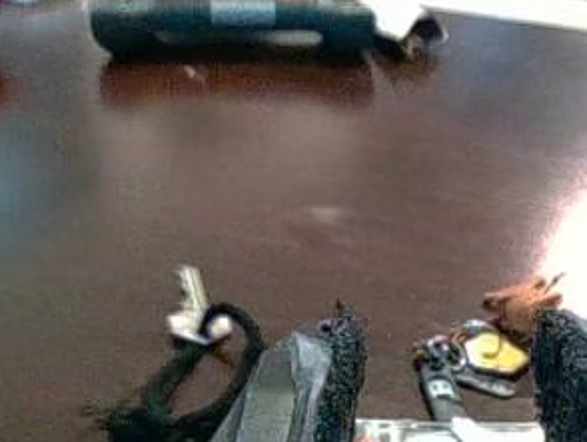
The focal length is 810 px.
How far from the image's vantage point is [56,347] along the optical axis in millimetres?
264

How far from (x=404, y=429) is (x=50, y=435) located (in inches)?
3.86

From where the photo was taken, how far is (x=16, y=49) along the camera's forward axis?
0.56m

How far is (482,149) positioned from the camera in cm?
40.8

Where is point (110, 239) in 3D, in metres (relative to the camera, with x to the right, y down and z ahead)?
(-0.071, 0.007, 0.327)

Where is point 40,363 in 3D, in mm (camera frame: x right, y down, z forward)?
(-77, 44, 257)

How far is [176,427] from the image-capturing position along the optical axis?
0.23 m

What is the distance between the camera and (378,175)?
1.250ft

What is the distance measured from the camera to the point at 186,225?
1.110ft

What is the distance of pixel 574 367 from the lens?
0.308 ft

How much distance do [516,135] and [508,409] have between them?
225mm

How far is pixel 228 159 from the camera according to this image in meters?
0.40

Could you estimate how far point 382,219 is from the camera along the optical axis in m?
0.34

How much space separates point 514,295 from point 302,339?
0.659 ft

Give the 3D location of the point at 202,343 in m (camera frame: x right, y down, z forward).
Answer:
(-0.028, 0.039, 0.260)
